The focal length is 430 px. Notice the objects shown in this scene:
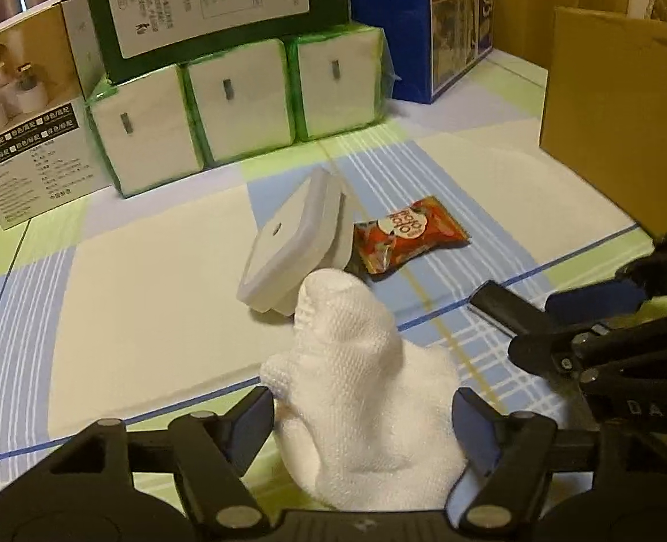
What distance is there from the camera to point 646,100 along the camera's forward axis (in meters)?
0.21

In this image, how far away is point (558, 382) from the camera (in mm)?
176

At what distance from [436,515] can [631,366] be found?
0.293 feet

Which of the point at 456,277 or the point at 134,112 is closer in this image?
the point at 456,277

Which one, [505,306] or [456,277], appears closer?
[505,306]

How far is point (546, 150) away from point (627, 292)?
0.691 feet

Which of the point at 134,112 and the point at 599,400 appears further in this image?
the point at 134,112

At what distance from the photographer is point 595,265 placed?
229 millimetres

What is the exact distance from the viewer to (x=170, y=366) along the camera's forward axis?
0.679 feet

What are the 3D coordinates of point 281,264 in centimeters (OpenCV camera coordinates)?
(-2.4, -0.3, 19.9)

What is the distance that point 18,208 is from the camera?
32.6cm

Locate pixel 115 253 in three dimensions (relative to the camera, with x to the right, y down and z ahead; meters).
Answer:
(-0.158, -0.014, 0.282)

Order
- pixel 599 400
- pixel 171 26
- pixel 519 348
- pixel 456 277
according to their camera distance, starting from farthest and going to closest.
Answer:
pixel 171 26 → pixel 456 277 → pixel 519 348 → pixel 599 400

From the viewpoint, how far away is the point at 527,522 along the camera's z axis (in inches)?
2.17

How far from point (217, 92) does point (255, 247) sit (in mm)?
161

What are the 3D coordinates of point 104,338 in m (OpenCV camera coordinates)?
(-0.136, 0.038, 0.225)

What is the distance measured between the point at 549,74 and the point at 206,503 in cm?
35.7

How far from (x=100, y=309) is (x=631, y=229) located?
0.36 metres

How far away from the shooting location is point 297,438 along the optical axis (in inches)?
5.38

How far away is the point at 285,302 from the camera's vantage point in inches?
8.35

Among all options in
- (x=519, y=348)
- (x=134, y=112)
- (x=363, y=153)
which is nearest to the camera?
(x=519, y=348)

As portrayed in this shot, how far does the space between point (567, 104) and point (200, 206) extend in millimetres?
295

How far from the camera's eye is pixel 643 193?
238 millimetres
